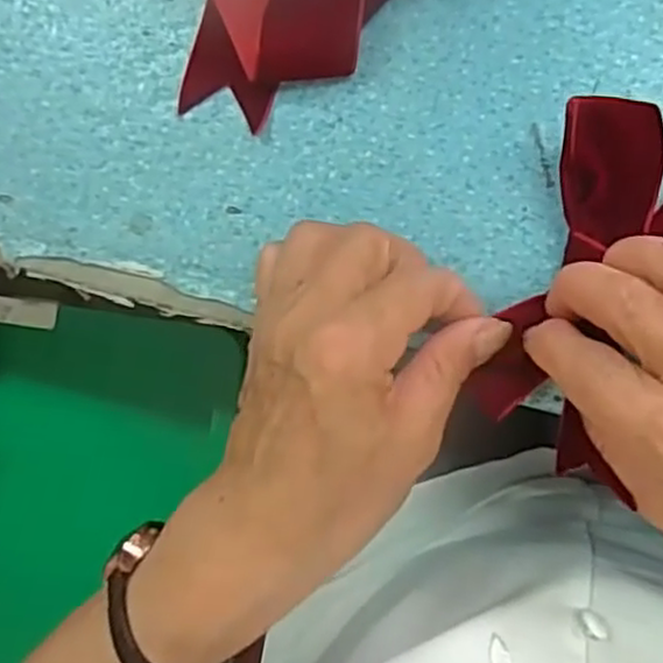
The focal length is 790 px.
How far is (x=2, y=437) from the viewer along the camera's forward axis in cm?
62.2

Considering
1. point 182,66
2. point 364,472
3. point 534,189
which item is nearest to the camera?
point 364,472

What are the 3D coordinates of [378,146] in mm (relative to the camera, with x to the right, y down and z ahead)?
(19, -74, 305)

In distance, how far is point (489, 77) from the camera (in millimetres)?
294

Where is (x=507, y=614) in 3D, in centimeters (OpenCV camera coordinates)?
(6.2, 9.5, 28.4)

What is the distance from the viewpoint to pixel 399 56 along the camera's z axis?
0.990 feet

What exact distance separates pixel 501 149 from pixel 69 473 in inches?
18.47

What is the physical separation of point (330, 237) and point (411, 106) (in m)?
0.068

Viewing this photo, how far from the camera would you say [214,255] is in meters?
0.322

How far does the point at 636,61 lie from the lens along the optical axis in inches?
11.04

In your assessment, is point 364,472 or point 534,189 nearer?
point 364,472

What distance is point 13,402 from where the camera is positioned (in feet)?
2.019

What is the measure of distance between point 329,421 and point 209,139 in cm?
13.8

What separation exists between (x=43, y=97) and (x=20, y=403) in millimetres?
333

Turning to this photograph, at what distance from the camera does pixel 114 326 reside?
0.626m

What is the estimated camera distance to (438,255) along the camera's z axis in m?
0.301

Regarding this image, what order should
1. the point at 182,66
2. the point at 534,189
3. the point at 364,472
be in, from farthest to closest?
the point at 182,66
the point at 534,189
the point at 364,472

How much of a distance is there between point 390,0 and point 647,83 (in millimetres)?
106

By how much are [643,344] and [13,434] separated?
1.684ft

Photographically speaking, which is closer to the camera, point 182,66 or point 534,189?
point 534,189

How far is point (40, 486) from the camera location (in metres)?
0.638

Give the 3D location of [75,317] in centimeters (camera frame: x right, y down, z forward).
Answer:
(-18.7, -1.5, 61.0)
